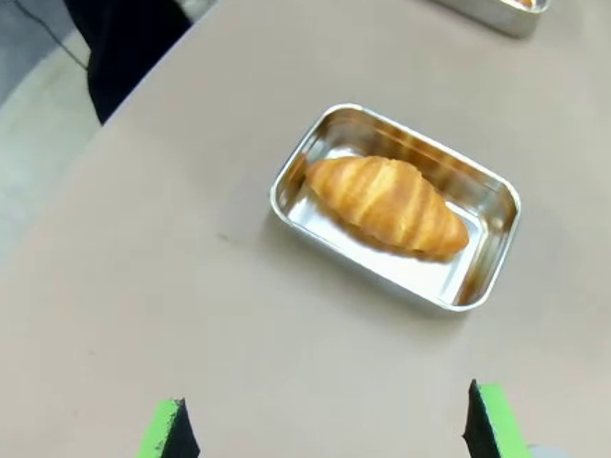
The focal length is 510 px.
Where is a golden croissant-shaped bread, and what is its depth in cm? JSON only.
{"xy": [379, 194], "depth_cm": 40.4}
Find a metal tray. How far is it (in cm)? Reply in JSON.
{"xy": [455, 284], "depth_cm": 42.1}
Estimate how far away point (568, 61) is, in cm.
53.7
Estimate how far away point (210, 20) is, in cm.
51.9
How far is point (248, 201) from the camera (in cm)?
43.9
